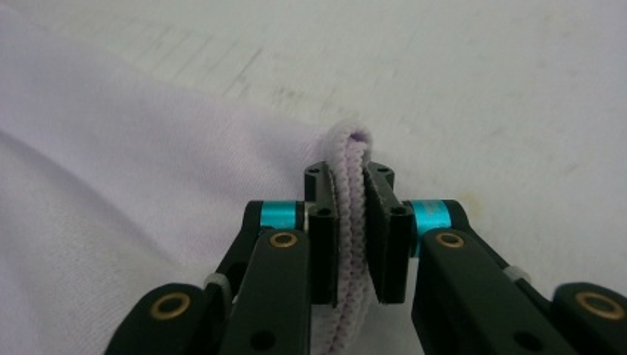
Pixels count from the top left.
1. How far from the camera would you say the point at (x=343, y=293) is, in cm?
Roughly 8.6 centimeters
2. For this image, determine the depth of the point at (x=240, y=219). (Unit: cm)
Roughly 12.6 centimeters
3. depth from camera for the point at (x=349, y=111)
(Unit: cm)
Roughly 14.3 centimeters
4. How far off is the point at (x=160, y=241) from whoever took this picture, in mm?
Roughly 128 millimeters
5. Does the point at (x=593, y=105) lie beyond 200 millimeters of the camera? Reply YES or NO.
NO
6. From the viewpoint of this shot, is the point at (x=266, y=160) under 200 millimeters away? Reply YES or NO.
YES
